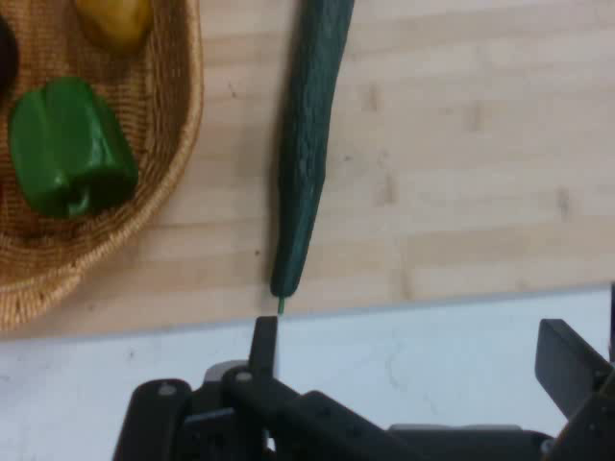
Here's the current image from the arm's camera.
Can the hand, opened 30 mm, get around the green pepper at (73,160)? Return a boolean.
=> False
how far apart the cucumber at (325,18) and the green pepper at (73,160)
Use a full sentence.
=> The real-world distance between the cucumber at (325,18) and the green pepper at (73,160) is approximately 194 mm.
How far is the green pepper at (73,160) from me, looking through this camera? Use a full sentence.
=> The distance between the camera and the green pepper at (73,160) comes out to 353 mm.
